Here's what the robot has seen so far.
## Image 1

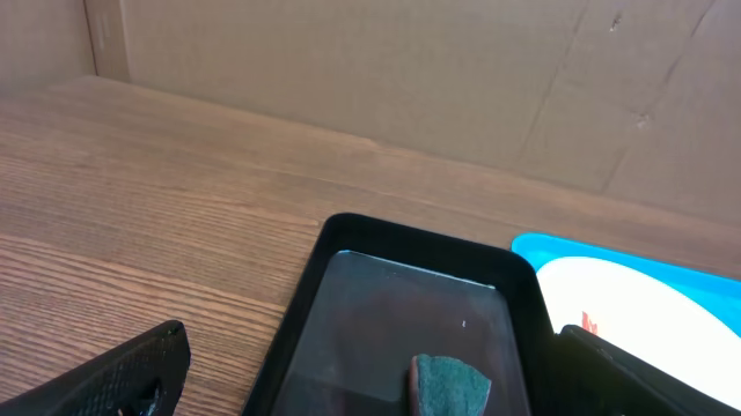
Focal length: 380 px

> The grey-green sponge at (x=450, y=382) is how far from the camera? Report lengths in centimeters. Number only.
23
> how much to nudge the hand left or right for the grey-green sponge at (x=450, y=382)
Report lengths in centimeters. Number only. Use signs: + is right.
5
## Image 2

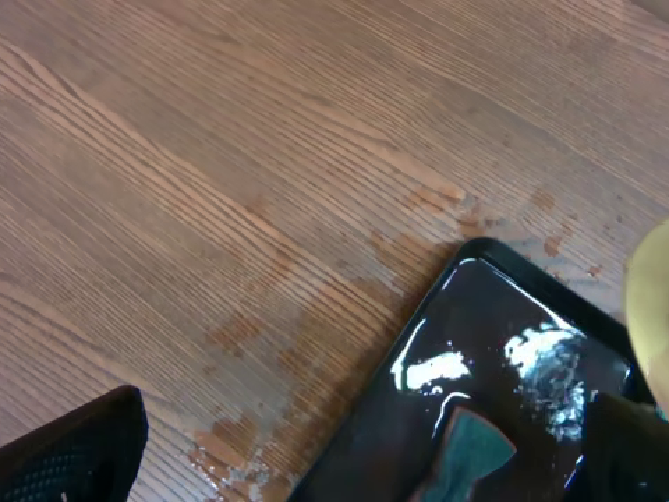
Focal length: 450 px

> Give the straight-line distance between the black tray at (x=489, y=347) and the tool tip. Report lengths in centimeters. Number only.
30
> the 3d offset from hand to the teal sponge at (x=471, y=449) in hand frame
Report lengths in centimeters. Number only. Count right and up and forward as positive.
(8, -22, 18)
